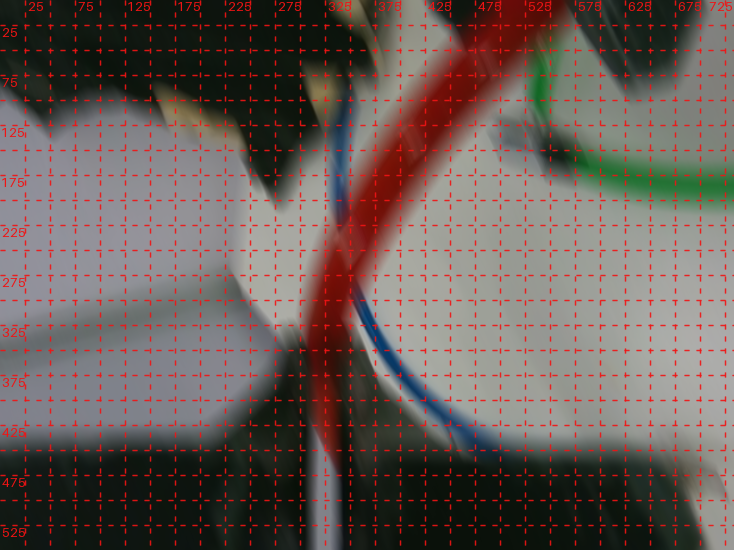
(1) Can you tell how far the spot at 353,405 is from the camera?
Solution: 3.5 inches.
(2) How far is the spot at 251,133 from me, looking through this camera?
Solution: 19.0 inches.
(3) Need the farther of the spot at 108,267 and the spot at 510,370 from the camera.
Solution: The spot at 108,267.
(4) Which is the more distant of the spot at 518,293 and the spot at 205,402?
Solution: The spot at 205,402.
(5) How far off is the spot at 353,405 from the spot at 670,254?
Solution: 10.7 inches.
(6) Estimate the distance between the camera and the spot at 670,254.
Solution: 11.6 inches.
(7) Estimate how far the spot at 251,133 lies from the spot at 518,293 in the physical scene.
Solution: 11.5 inches.
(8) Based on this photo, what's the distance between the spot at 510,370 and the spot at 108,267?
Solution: 20.7 inches.
